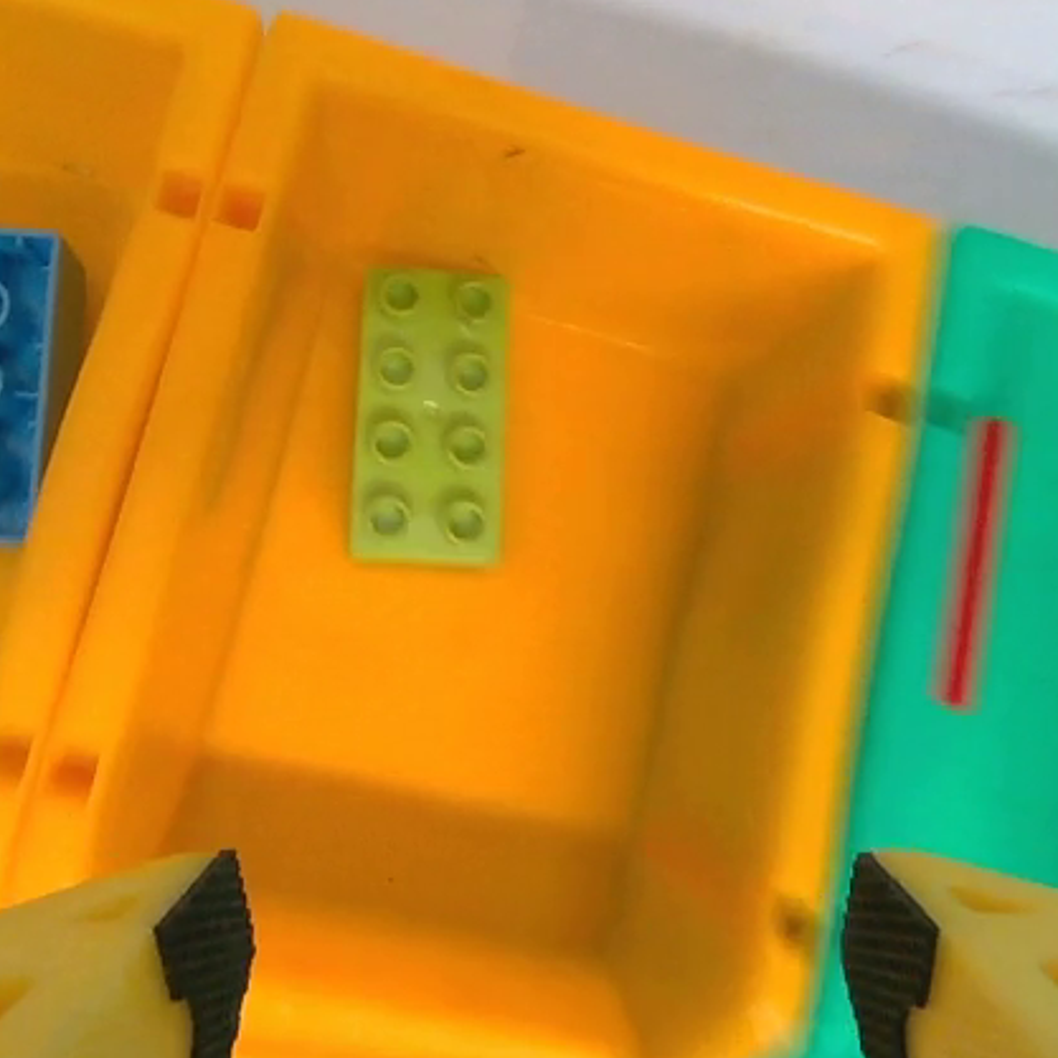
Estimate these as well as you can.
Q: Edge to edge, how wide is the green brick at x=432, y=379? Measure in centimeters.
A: 3.1 centimeters
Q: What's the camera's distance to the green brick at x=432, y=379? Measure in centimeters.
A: 21.2 centimeters
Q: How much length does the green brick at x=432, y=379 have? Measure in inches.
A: 2.4 inches
